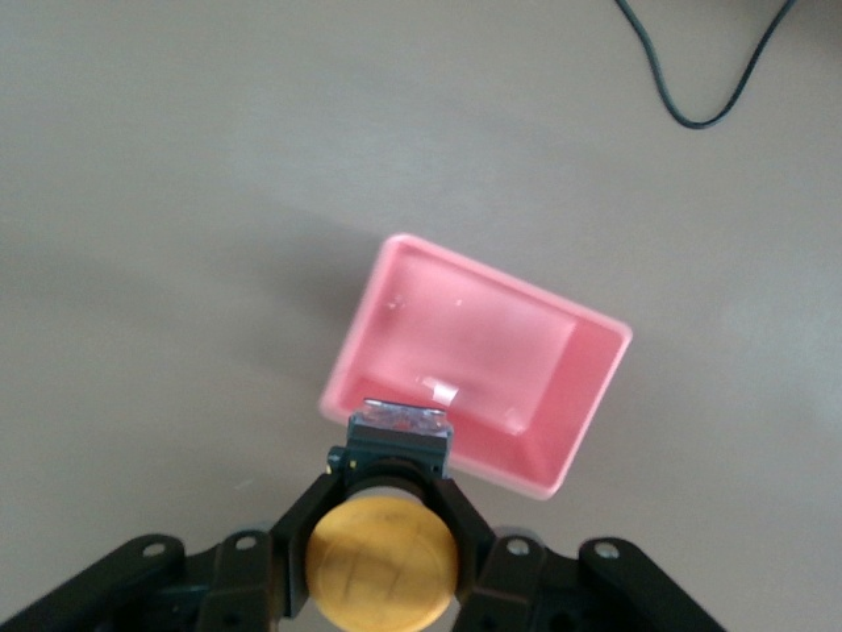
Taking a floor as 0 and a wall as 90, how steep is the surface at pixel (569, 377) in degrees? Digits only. 86
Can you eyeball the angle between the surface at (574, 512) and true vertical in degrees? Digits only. 90
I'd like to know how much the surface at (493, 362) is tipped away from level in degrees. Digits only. 0
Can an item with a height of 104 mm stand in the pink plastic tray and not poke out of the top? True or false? false
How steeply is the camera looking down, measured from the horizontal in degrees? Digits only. 81
